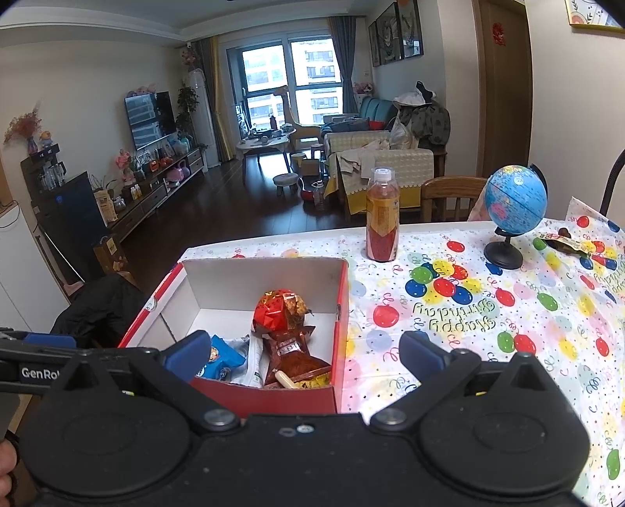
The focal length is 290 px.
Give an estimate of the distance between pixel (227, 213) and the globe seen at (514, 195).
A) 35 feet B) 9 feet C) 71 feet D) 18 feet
B)
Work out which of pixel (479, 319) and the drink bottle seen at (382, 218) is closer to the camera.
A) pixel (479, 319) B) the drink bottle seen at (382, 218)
A)
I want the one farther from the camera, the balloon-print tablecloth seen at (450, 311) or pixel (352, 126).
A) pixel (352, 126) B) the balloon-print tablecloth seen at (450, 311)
A)
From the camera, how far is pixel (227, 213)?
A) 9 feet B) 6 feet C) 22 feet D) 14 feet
A)
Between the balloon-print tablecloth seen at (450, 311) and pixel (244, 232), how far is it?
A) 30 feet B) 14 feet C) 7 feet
C)
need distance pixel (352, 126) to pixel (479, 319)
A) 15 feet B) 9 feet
B)
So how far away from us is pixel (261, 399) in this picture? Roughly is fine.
1 foot
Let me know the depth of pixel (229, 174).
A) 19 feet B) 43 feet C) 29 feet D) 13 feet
D)
